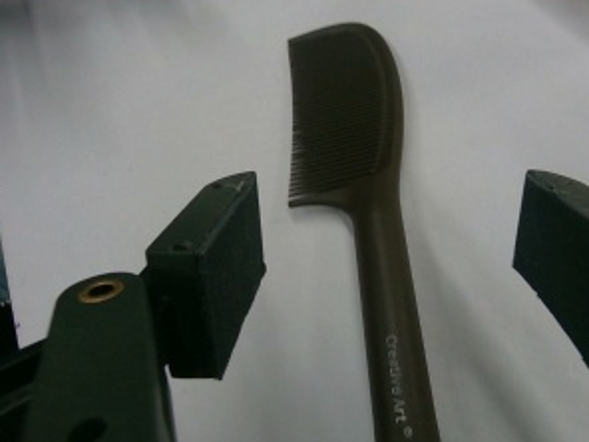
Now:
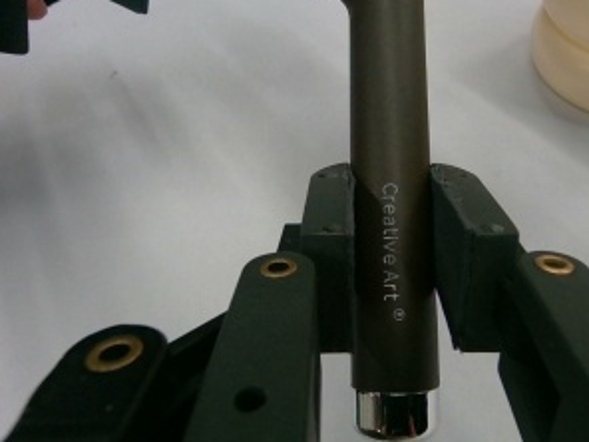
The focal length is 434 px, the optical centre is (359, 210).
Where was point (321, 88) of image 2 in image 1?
out of view
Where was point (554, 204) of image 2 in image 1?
[534, 66]
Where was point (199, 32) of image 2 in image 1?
out of view
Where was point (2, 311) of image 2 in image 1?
[18, 137]
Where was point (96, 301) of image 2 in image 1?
[98, 132]
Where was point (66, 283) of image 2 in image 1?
[73, 117]
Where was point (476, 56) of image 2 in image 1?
out of view
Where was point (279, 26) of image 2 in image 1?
out of view
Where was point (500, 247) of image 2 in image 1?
on the gripper
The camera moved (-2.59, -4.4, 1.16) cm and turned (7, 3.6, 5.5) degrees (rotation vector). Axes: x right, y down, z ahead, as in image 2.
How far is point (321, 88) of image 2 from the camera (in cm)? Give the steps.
Match in image 1: out of view, so can't triangulate
Depth by eye ≈ 26.1 cm
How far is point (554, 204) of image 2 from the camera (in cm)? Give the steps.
Match in image 1: (534, 66)
Lens distortion: small
Corrected for the turn = (534, 66) rotated by (-7, -3.6, -5.5) degrees = (487, 111)
Disparity in y = 111 - 204 = -93 px
Pixels from centre = 111 - 210 = -99 px
Depth = (focal length × move down - pixels from centre × move ahead) / disparity = (434 × (-4.4) - (-99) × 1.16) / (-93) = (-1909.6 - (-114.84)) / (-93) = -1794.76 / (-93) = 19.3 cm
